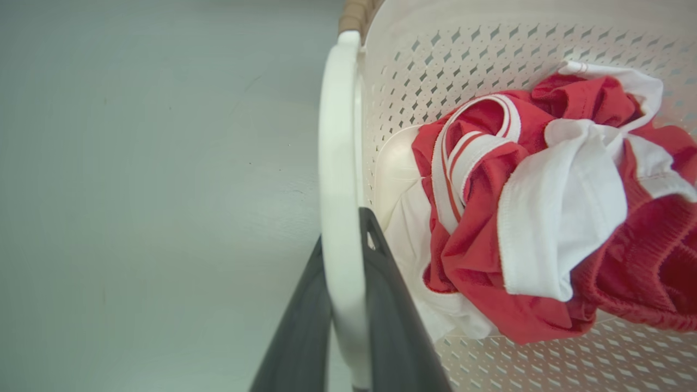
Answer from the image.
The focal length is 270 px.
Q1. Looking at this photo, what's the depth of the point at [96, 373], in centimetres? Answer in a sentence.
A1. The camera sees the point at [96, 373] at a depth of 21.0cm.

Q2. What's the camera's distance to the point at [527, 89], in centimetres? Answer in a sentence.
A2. The point at [527, 89] appears at a camera distance of 19.3cm.

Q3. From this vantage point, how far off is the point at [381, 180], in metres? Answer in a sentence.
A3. The distance between the lens and the point at [381, 180] is 0.207m.

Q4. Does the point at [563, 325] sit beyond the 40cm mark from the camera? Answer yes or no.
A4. no

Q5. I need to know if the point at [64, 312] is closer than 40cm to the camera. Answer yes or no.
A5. yes

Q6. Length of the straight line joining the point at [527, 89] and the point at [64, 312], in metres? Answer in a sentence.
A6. The straight-line distance between the point at [527, 89] and the point at [64, 312] is 0.419m.

